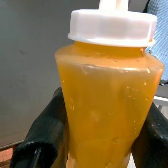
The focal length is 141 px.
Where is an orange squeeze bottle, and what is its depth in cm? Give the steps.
Pixel: (108, 101)
Edges: (62, 92), (160, 78)
Size in the image = √((160 − 62)² + (92 − 78)²) = 99 px
Actual size ≈ 4.2 cm
Distance = focal length × actual size ÷ size in the image = 141 × 4.2 ÷ 99 = 6.0 cm
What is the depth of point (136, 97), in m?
0.055
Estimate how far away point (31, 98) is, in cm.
36.2
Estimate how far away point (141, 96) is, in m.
0.055
